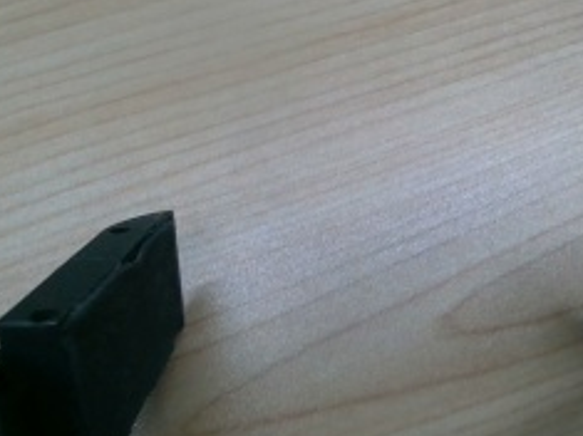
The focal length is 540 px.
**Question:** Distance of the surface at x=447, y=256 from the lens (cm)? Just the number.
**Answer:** 10.9

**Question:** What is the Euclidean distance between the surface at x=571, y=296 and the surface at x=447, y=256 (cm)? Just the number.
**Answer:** 2.5

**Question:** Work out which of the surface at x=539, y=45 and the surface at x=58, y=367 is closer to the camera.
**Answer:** surface at x=58, y=367

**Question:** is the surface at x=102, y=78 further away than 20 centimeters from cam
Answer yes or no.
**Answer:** No

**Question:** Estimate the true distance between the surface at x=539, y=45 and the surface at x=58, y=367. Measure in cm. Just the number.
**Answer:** 13.0

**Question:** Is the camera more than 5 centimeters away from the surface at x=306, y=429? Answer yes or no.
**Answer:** Yes

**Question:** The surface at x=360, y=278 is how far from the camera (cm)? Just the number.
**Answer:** 10.8

